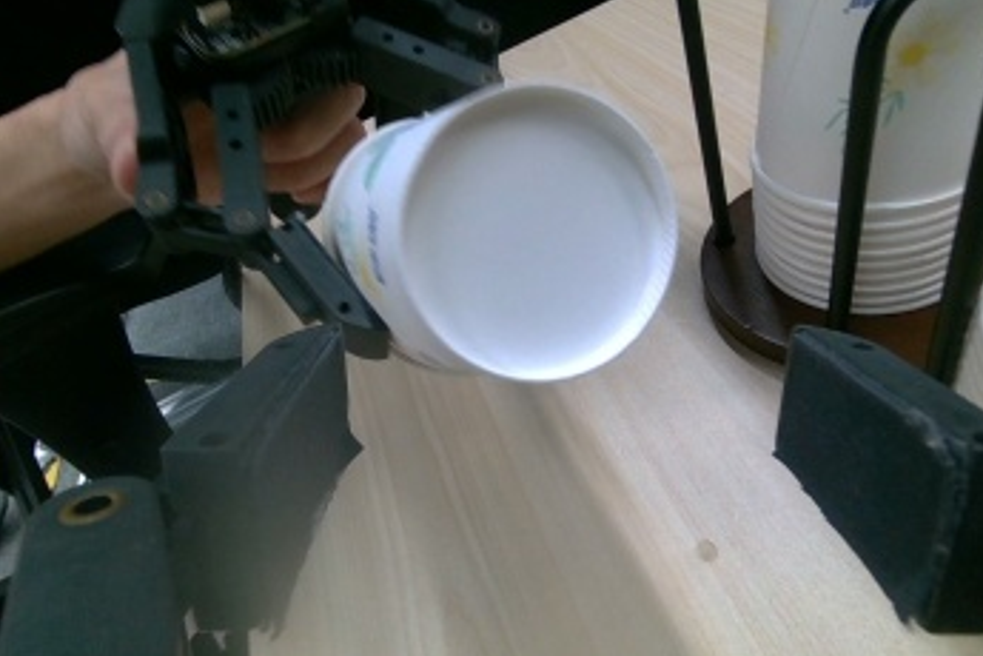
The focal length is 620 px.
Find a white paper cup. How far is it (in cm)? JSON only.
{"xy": [500, 212], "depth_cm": 11.1}
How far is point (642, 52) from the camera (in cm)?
40.8
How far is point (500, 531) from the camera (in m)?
0.21
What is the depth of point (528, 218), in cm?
11.2
